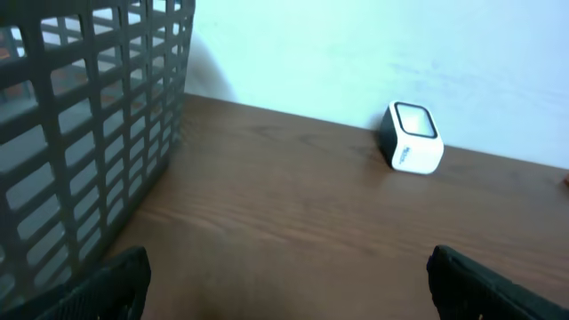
If I want the fingers aimed exactly at the basket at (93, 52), how do I shift them without going forward?
The in-plane displacement between the gripper axis and the basket amounts to 11.0 cm left and 5.6 cm up.
Moving forward 30 cm along where it's aimed, does the hand stay short of the basket? Yes or no?
no
